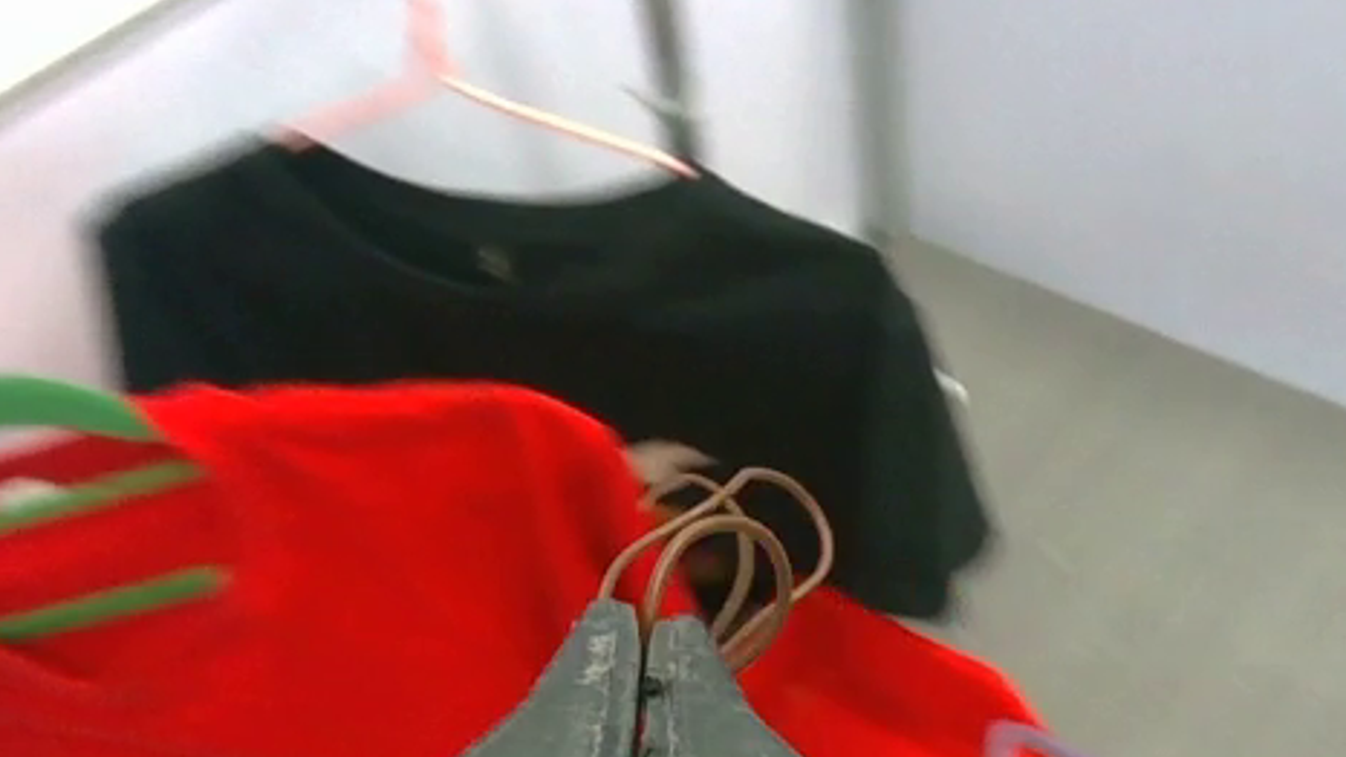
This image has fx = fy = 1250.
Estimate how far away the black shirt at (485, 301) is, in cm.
61.5
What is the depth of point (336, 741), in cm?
58.4
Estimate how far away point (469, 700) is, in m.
0.58
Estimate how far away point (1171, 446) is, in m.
0.91
